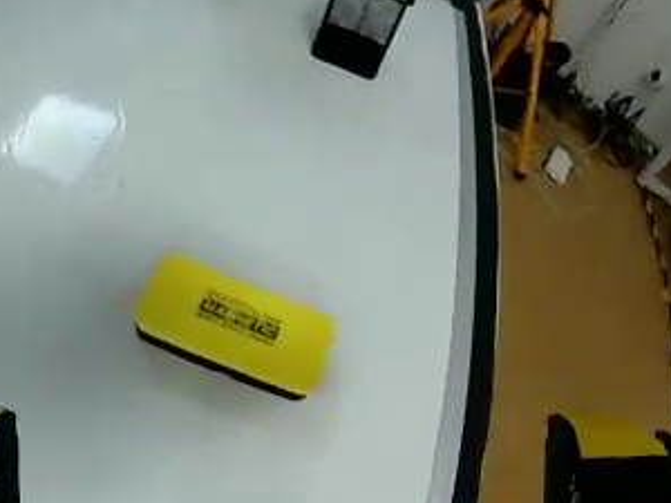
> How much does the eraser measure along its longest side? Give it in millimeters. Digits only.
111
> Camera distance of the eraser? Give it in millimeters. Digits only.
257
